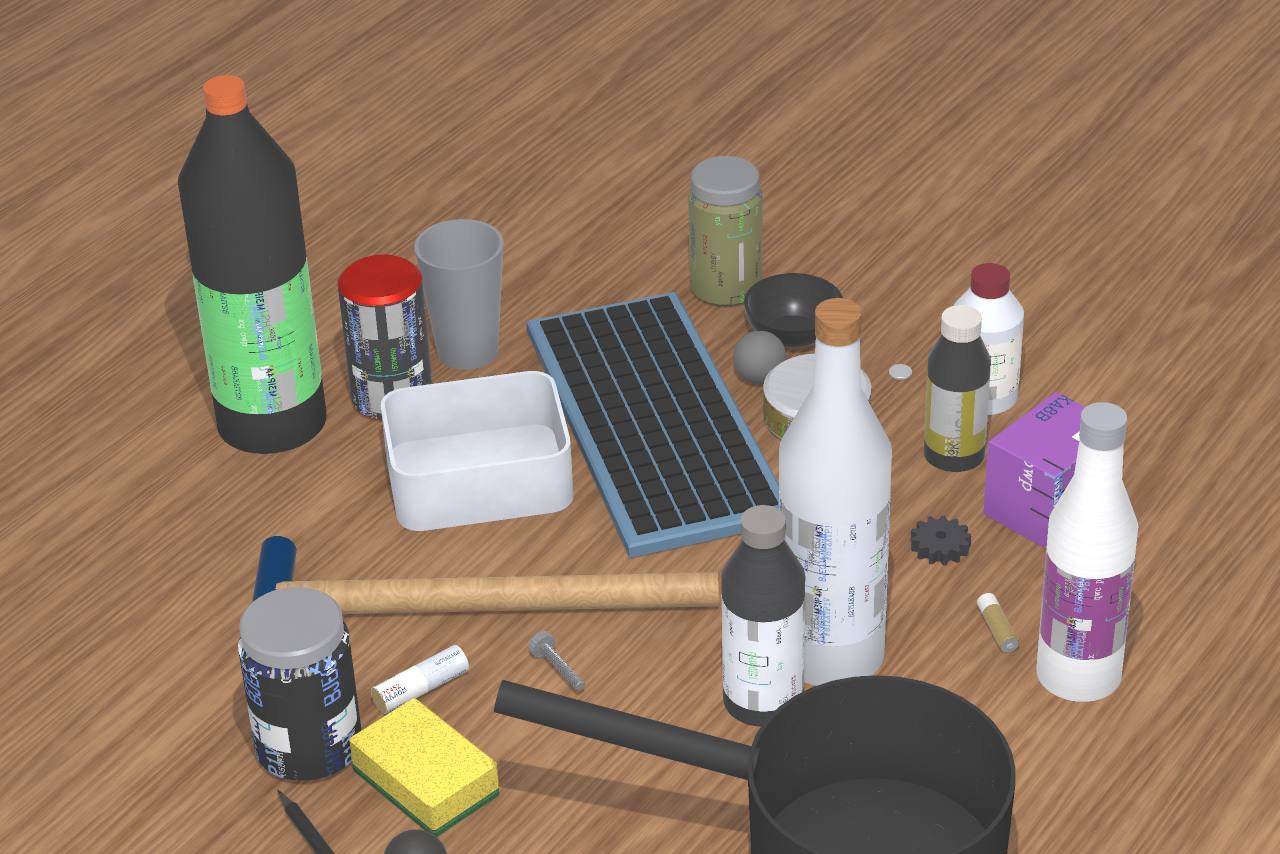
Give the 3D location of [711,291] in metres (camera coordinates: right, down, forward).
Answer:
(0.060, -0.113, 2.271)

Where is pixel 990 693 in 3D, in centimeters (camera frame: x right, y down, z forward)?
(24.7, 18.8, 191.3)

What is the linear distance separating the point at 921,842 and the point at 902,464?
0.40 m

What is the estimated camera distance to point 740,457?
6.890 feet

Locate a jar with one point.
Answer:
(725,230)

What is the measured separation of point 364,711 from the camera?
1918 mm

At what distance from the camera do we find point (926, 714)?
1.80 metres

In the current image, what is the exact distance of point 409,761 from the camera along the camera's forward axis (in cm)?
183.3

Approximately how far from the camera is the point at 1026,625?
6.454 feet

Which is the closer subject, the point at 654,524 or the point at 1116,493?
the point at 1116,493

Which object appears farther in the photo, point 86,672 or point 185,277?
point 185,277

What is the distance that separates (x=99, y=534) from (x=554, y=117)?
2.200 feet

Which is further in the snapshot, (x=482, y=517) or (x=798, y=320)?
(x=798, y=320)

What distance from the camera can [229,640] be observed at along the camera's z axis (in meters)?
1.98

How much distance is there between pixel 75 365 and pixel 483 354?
1.114 ft

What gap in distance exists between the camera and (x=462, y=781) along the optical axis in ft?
5.96

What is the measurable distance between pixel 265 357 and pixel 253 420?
0.06 meters

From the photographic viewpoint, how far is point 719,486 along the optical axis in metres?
2.08
